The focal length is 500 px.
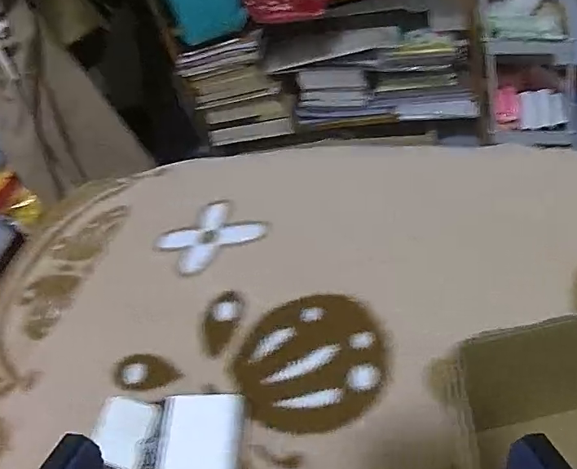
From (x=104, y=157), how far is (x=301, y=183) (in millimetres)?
872

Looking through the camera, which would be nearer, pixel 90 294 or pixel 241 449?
pixel 241 449

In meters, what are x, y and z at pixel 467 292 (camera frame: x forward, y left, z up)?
(0.363, -0.135, -0.042)

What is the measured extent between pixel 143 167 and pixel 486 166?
0.968 metres

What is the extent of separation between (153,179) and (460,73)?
79.6cm

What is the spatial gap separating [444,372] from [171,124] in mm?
1163

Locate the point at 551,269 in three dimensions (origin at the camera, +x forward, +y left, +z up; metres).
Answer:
(0.356, -0.205, -0.023)

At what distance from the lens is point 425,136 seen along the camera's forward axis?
1176mm

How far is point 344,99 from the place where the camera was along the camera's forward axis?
1.171m

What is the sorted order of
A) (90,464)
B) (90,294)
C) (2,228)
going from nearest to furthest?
(90,464)
(90,294)
(2,228)

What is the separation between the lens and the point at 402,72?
1.128 meters

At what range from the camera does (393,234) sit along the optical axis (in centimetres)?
42.6

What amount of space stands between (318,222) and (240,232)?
0.076m

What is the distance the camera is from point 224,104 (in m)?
1.203

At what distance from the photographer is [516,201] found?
42.0cm

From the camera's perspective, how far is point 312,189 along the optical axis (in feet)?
1.650

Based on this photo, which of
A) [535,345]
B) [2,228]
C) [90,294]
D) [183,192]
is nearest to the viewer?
[535,345]

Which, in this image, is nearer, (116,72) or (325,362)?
(325,362)

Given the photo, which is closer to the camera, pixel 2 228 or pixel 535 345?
pixel 535 345

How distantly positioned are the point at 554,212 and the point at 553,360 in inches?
8.41

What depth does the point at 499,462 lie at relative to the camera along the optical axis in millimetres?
260

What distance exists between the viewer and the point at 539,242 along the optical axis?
14.88 inches

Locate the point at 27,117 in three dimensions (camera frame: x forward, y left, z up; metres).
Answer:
(1.076, 0.625, 0.298)
